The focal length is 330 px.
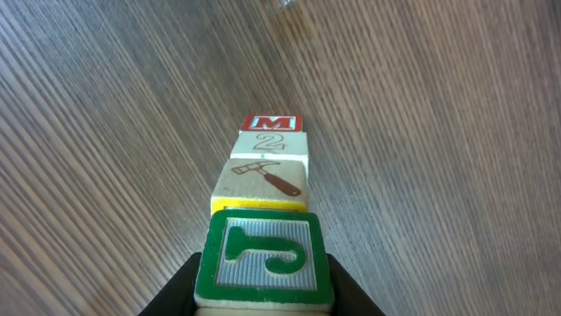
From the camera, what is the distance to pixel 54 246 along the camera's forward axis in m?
0.227

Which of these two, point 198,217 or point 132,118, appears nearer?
point 132,118

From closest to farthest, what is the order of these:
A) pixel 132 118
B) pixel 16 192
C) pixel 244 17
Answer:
pixel 244 17, pixel 132 118, pixel 16 192

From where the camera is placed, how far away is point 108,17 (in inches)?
6.48

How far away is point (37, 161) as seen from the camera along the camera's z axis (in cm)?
20.0

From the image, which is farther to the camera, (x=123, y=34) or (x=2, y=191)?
(x=2, y=191)

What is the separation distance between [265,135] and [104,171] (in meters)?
0.120

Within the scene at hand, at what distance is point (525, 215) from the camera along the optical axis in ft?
0.654

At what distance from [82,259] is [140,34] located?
0.168m

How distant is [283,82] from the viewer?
0.174 m

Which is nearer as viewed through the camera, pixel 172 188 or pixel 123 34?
pixel 123 34

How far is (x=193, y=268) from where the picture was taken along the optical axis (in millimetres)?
80

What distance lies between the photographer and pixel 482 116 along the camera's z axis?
0.177 m

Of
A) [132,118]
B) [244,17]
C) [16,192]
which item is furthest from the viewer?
[16,192]

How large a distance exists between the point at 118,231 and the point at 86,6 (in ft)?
0.464

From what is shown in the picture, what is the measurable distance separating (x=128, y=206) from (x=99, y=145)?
0.044 meters

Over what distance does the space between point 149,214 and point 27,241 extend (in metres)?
0.100

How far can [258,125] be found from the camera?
0.164 meters

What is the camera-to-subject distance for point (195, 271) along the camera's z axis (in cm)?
7.9

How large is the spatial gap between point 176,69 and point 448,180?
0.545 ft

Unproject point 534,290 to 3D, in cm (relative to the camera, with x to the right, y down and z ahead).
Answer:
(16.4, 8.5, 22.1)

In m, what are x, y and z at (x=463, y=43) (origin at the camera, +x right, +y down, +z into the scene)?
(0.090, -0.056, 0.164)

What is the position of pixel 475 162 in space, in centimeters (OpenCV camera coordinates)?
(10.9, 0.2, 18.8)
